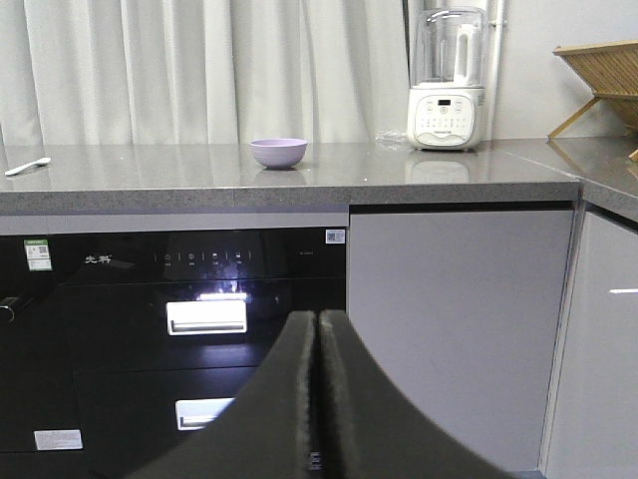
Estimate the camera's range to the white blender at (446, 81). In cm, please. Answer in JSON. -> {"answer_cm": 136.1}
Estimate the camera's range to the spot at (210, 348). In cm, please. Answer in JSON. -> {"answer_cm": 107.2}
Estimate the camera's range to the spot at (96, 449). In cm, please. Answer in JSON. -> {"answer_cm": 113.3}
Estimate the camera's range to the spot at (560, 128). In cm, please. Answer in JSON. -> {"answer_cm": 154.8}
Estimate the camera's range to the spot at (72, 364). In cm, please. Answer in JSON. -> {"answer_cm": 106.3}
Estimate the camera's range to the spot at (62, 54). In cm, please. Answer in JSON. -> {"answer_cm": 147.4}
